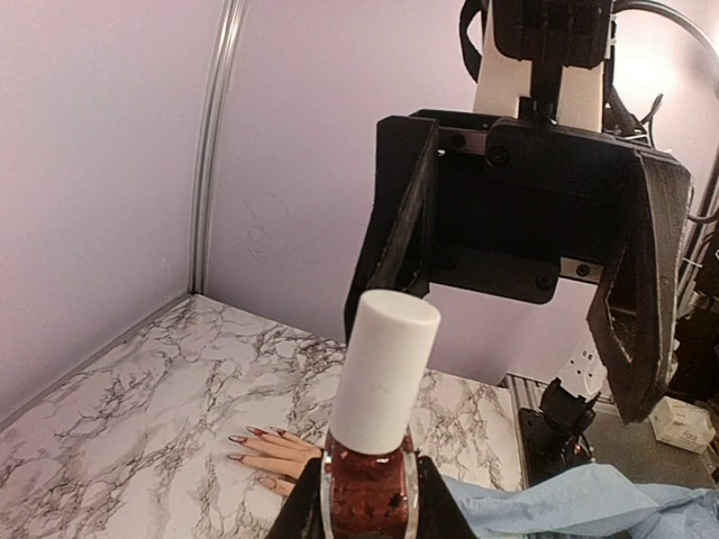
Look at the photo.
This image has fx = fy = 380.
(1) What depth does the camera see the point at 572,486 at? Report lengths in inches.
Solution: 15.7
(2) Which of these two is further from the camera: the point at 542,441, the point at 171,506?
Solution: point at 542,441
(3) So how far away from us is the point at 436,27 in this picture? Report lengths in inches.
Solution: 22.2
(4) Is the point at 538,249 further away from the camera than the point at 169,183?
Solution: no
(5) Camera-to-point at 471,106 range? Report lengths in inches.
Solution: 23.6
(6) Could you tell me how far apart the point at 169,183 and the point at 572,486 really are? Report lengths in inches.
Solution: 33.0
